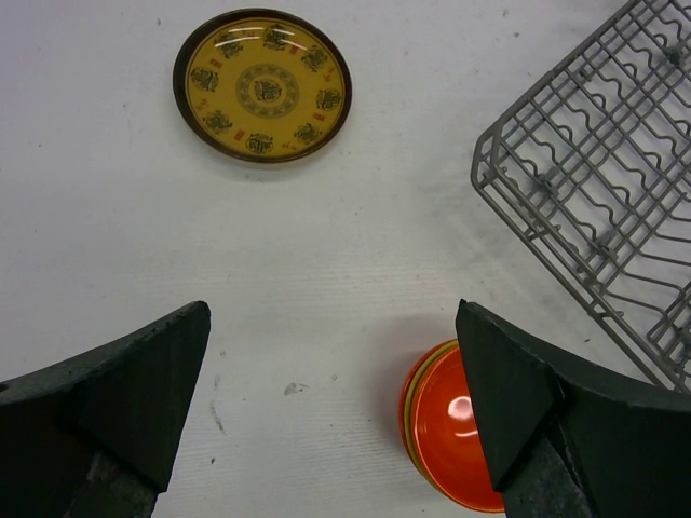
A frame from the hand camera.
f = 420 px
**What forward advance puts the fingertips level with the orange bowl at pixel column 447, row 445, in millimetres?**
21mm along the approach axis.

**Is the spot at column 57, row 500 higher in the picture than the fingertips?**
No.

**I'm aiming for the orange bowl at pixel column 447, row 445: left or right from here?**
Going by the photo, right.

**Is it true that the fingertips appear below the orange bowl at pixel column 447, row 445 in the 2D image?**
No.

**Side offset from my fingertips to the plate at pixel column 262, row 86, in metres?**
About 0.069m to the left, I think.

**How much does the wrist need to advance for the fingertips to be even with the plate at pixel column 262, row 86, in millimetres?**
284mm forward.

